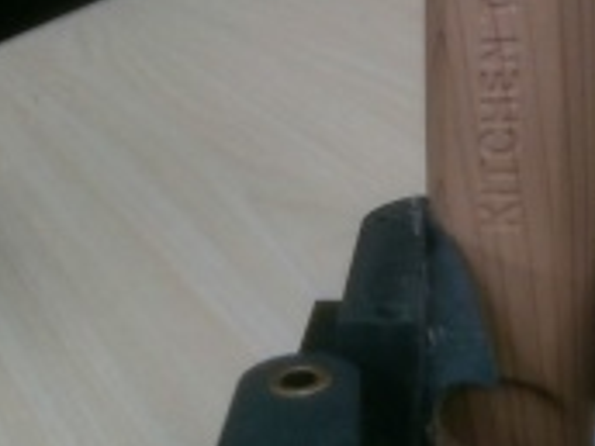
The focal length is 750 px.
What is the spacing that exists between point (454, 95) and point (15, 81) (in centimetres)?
49.0

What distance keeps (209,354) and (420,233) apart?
0.809ft

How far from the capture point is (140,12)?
0.565 meters

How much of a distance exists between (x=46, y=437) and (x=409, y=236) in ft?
0.868

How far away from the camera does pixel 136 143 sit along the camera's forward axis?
1.467ft

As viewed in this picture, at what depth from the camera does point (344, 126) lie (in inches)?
16.34

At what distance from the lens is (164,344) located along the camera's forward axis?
33.4 centimetres

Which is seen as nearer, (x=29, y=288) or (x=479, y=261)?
(x=479, y=261)

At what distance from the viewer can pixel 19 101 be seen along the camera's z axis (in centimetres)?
50.8

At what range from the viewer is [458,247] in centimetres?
8.6

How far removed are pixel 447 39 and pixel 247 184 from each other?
31.6 centimetres

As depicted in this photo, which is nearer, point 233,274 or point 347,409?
point 347,409

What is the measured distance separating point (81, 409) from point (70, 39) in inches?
12.42

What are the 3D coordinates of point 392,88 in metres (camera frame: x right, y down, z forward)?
(0.056, -0.078, 0.430)

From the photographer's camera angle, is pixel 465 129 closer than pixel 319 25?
Yes

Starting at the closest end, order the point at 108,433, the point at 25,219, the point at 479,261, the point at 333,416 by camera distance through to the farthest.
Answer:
the point at 333,416, the point at 479,261, the point at 108,433, the point at 25,219

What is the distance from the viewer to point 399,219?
94mm

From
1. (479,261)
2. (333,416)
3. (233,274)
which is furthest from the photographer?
(233,274)

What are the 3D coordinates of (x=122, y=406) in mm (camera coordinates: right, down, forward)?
(-67, 72, 316)

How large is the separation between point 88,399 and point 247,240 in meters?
0.097

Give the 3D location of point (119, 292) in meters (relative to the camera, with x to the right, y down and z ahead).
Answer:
(-0.078, 0.031, 0.364)

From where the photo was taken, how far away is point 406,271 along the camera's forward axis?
80 millimetres

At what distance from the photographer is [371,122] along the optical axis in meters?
0.411
